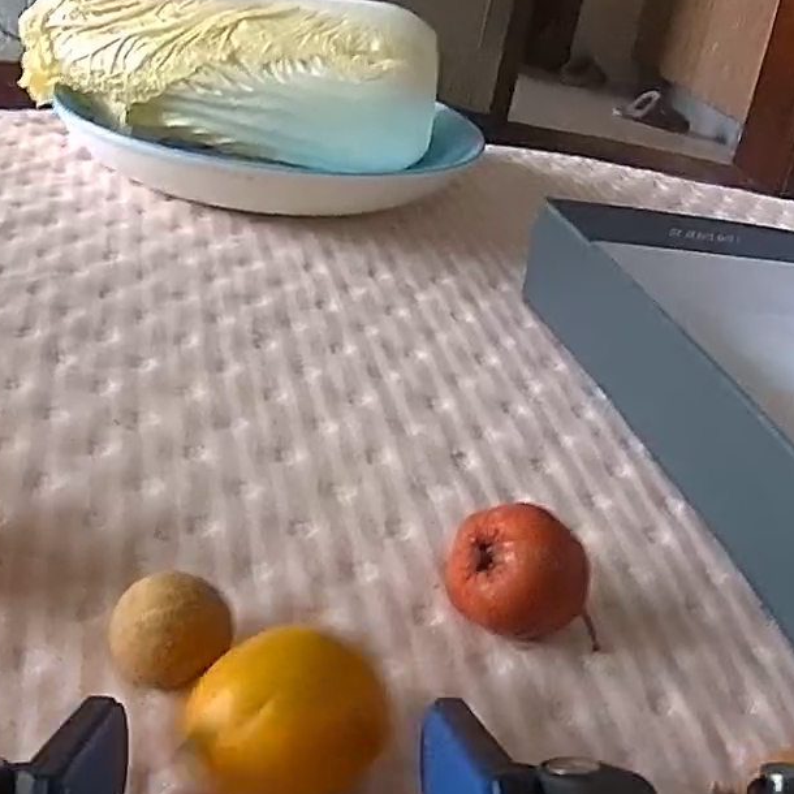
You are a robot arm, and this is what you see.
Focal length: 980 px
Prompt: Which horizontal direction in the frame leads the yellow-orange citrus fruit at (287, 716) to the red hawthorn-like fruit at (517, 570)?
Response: Right

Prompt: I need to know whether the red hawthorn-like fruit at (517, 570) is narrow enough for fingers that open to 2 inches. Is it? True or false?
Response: True

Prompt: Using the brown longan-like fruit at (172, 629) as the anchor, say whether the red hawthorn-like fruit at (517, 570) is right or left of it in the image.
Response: Right

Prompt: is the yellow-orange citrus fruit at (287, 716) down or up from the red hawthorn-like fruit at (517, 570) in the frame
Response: Down

